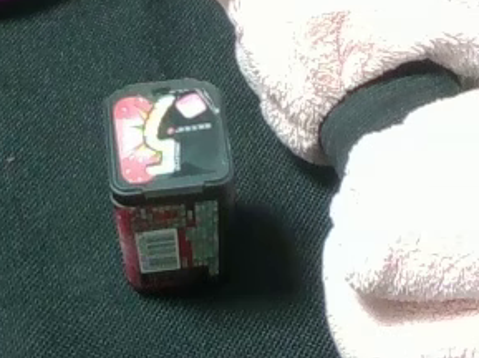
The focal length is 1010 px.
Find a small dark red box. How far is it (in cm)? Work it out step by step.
Location: (168, 136)
Edges: (112, 190), (232, 178)
Apparent span = sqrt((232 - 112)^2 + (190 - 178)^2) = 121 px
True span ≈ 4.0 cm
Distance from the camera = focal length * true span / apparent span = 1010 * 4.0 / 121 = 33.4 cm
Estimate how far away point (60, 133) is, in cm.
44.0
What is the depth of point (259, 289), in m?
0.395
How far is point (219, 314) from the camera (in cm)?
39.1
